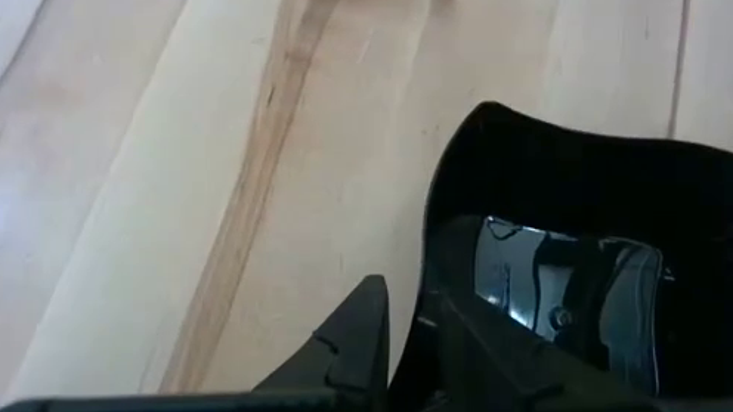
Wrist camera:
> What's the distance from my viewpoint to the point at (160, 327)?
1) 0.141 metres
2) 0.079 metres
1)
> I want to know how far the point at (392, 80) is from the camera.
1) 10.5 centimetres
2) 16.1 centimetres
2)
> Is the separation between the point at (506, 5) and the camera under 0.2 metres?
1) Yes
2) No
1)
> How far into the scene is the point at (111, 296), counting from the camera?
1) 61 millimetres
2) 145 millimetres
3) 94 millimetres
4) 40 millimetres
2)
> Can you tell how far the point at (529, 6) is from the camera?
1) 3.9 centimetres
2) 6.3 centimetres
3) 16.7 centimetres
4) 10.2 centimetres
3)
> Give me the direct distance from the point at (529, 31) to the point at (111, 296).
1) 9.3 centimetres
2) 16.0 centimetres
2)
